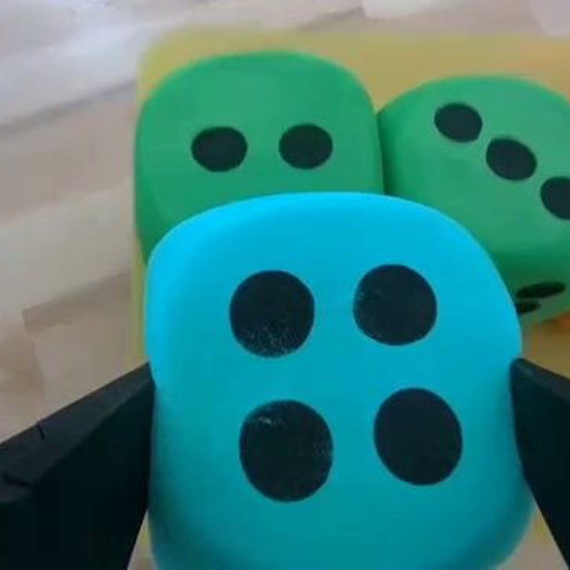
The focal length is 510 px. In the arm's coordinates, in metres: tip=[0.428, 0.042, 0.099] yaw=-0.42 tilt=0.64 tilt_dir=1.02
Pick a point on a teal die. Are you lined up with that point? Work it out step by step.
Teal die: pixel (326, 372)
Spot straight below the gripper: (340, 378)
Error right in the image ≈ -0.005 m
Error up in the image ≈ 0.000 m
Image right, in the arm's axes = (cos(yaw), sin(yaw)) = (cos(-0.42), sin(-0.42)) = (0.913, -0.408)
Image up, in the arm's axes = (-sin(yaw), cos(yaw)) = (0.408, 0.913)
Move = error right · image right + error up · image up = -0.005 · (0.913, -0.408) + 0.000 · (0.408, 0.913) = (-0.005, 0.002) m
New position = tip + move = (0.428, 0.042) + (-0.005, 0.002) = (0.423, 0.044) m
Length of the move = √((-0.005)² + 0.002²) = 0.005 m
Lined up (within 0.02 m)? 0.005 < 0.02, so yes
